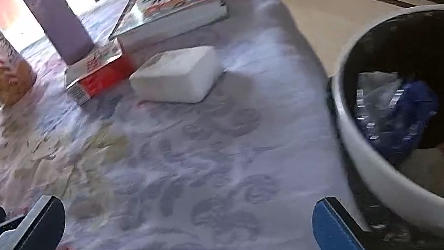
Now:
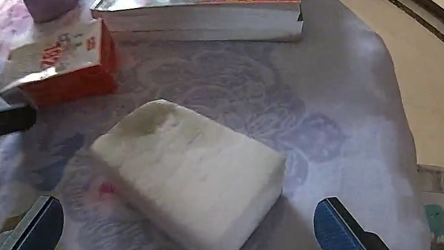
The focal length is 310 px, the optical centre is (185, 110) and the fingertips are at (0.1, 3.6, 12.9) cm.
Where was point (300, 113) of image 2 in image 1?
[230, 43]
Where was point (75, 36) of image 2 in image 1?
[104, 51]
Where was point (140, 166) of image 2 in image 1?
[153, 71]
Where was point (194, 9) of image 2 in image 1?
[165, 18]
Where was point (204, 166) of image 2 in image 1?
[179, 60]
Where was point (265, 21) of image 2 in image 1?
[205, 12]
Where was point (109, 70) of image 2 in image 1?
[127, 63]
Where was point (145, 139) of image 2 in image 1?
[153, 65]
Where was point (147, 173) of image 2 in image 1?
[156, 71]
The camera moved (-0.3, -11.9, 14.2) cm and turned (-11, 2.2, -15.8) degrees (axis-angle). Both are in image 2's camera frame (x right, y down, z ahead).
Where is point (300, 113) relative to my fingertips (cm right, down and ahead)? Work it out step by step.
Match in image 1: (230, 43)
Lens distortion: small
Corrected for the turn = (230, 43) rotated by (11, -2.2, 15.8) degrees = (246, -7)
Shift in y = -7 − 113 = -120 px
Pixels from centre = -7 − 110 = -117 px
Depth = (focal length × move down − pixels from centre × move ahead) / shift = (310 × (-11.9) − (-117) × 14.2) / (-120) = (-3689 − (-1661.4)) / (-120) = -2027.6 / (-120) = 16.9 cm
Right of the camera ≈ 6.6 cm
Down from the camera ≈ 0.2 cm
Offset = (right, down, depth) − fingertips = (6.6, 0.2, 16.9) − (0.1, 3.6, 12.9) = (6.5, -3.4, 4.0) cm
Between the fingers? no
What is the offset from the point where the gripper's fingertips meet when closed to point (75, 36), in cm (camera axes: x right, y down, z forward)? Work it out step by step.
Match in image 1: (104, 51)
Lens distortion: small
Corrected for the turn = (104, 51) rotated by (11, -2.2, 15.8) degrees = (115, -38)
Shift in y = -38 − 36 = -74 px
Pixels from centre = -38 − 110 = -148 px
Depth = (focal length × move down − pixels from centre × move ahead) / shift = (310 × (-11.9) − (-148) × 14.2) / (-74) = (-3689 − (-2101.6)) / (-74) = -1587.4 / (-74) = 21.5 cm
Right of the camera ≈ -8.2 cm
Down from the camera ≈ -5.4 cm
Offset = (right, down, depth) − fingertips = (-8.2, -5.4, 21.5) − (0.1, 3.6, 12.9) = (-8.3, -9.0, 8.6) cm
Between the fingers? no
